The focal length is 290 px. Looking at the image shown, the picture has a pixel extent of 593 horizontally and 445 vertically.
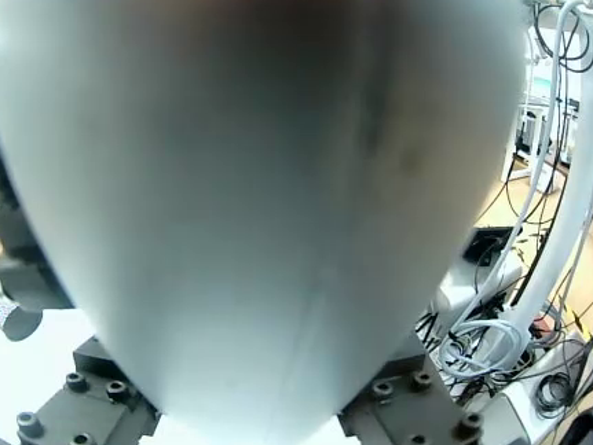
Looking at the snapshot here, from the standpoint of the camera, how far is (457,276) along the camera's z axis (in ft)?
3.040

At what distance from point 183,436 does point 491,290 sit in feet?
3.520

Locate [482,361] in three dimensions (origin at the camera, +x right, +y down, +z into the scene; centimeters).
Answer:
(69.8, 50.3, 81.4)

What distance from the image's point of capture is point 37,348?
0.237 metres

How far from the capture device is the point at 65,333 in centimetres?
26.8

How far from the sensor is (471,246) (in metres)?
0.931

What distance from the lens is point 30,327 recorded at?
10.22 inches

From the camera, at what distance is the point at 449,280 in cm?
91.7

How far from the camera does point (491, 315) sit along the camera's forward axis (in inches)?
33.82

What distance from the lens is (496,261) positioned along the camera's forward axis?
0.925 m

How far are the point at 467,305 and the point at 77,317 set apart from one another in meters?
1.040

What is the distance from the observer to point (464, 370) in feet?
2.723

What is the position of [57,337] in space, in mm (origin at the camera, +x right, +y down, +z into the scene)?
(-301, 156, 260)

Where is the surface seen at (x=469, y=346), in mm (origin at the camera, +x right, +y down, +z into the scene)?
(663, 459, 876)

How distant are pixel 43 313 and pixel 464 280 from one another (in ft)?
3.768
